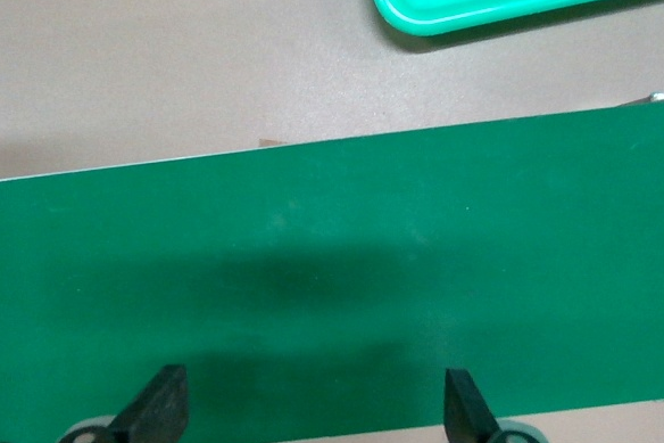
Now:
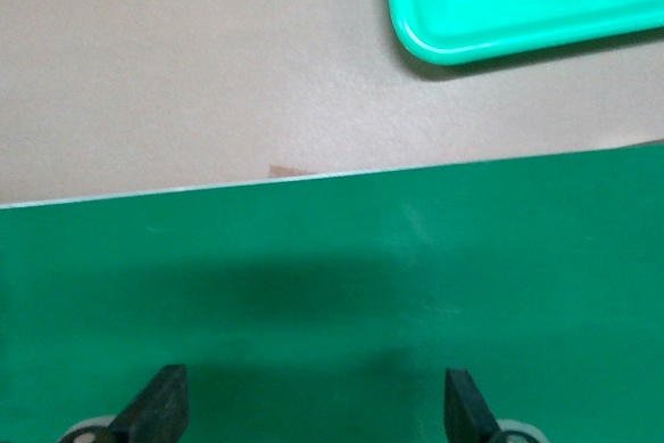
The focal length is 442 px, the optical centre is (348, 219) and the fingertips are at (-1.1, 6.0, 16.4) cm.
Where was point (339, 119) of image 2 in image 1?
[324, 92]
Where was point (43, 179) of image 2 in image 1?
[42, 157]
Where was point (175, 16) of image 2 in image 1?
out of view
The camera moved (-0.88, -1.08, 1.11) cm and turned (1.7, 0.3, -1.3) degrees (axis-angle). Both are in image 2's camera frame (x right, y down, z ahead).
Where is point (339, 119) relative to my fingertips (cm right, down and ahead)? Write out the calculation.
Match in image 1: (324, 92)
Lens distortion: small
With the camera's turn undone = (324, 92) rotated by (-1.7, -0.3, 1.3) degrees = (325, 106)
Disparity in x = 325 - 339 = -14 px
Pixels from centre = 325 - 348 = -23 px
Depth = (focal length × move right - pixels from centre × move ahead) / disparity = (442 × (-0.88) - (-23) × 1.11) / (-14) = (-388.96 - (-25.53)) / (-14) = -363.43 / (-14) = 26.0 cm
Right of the camera = (x - centre x) × depth / focal length = (339 - 348) × 26.0 / 442 = -0.5 cm
Down from the camera = (y - centre y) × depth / focal length = (119 - 219) × 26.0 / 442 = -5.9 cm
Offset = (right, down, depth) - fingertips = (-0.5, -5.9, 26.0) - (-1.1, 6.0, 16.4) = (0.6, -11.9, 9.6) cm
Between the fingers? no
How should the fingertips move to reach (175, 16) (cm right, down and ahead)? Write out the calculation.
Match in image 1: out of view, so can't triangulate
Estimated depth ≈ 26.5 cm
Right of the camera ≈ -10.5 cm
Down from the camera ≈ -12.3 cm
Offset = (right, down, depth) - fingertips = (-10.5, -12.3, 26.5) - (-1.1, 6.0, 16.4) = (-9.4, -18.3, 10.1) cm
Between the fingers? no
